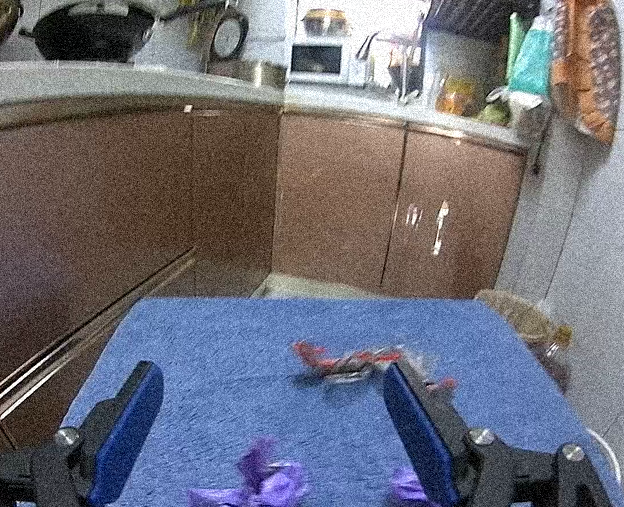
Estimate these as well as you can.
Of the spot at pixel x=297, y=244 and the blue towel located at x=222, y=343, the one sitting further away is the spot at pixel x=297, y=244.
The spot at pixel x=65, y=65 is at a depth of 31 cm.
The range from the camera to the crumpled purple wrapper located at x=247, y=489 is 20 cm.
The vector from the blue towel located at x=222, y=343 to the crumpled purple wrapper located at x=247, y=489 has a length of 22 cm.
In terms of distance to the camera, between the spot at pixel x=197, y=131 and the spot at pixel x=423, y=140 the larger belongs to the spot at pixel x=423, y=140.
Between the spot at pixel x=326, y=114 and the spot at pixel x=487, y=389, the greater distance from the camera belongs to the spot at pixel x=326, y=114.
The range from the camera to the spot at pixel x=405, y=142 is 114 cm.
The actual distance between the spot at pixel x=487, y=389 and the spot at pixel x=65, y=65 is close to 66 cm.
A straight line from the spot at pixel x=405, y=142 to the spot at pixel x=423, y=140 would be 6 cm long.
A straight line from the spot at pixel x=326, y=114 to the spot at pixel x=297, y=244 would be 51 cm long.
